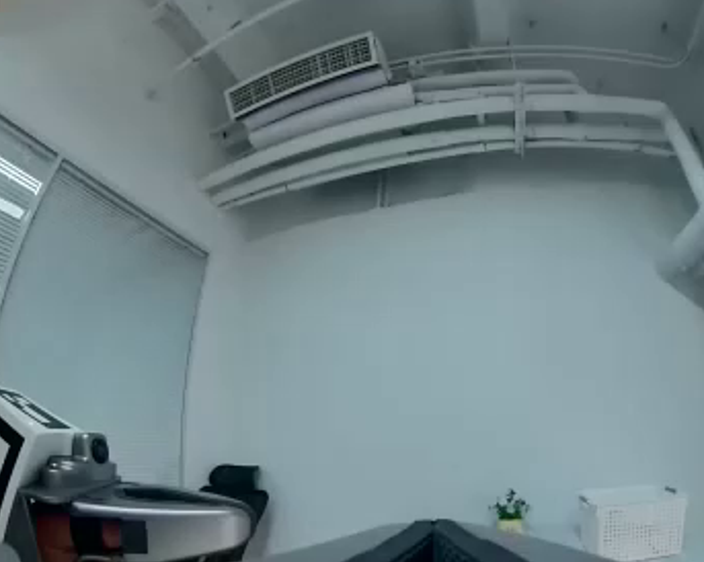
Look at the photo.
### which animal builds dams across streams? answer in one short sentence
Beavers build dams across streams.

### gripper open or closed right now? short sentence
I can't tell for sure, since the gripper's jaws aren't clearly visible in this view.

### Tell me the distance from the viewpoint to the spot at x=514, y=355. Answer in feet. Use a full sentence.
Judging by eye, the spot at x=514, y=355 is 4.4 ft from the camera.

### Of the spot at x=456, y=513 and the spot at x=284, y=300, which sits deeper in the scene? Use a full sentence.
Between the spot at x=456, y=513 and the spot at x=284, y=300, the one lying at greater depth is the spot at x=284, y=300.

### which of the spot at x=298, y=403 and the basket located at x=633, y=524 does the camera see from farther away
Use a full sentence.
Depth comparison of the spot at x=298, y=403 and the basket located at x=633, y=524: the farther is the spot at x=298, y=403.

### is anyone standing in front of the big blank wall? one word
No

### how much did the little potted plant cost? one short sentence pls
I can't tell the plant's price from the photo.

